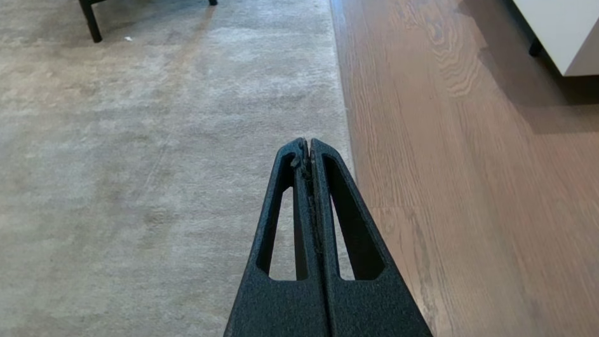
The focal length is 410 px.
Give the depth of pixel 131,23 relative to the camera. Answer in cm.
It's 134.0 centimeters away.
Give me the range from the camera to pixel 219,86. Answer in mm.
1135 millimeters.
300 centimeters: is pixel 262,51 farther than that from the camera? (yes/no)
no
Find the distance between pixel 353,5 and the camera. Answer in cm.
About 136.1 centimeters from the camera.
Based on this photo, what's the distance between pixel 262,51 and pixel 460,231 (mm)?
Straight line: 746 millimeters.
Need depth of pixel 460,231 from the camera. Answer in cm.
Pixel 460,231 sits about 84.8 centimeters away.
